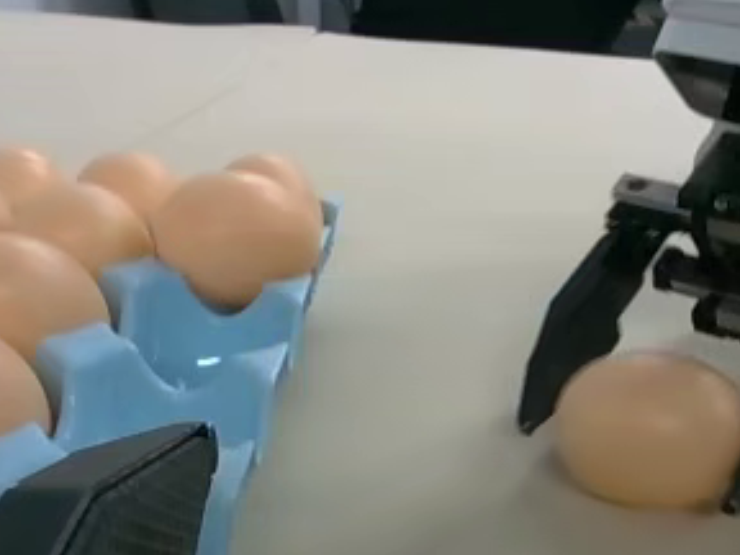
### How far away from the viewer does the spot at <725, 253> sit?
11.1 inches

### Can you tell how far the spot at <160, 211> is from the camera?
12.2 inches

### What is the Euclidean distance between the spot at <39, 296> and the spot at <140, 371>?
1.3 inches

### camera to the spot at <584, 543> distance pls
9.6 inches

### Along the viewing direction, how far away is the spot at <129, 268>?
11.4 inches

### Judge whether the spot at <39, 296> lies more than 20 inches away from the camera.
No

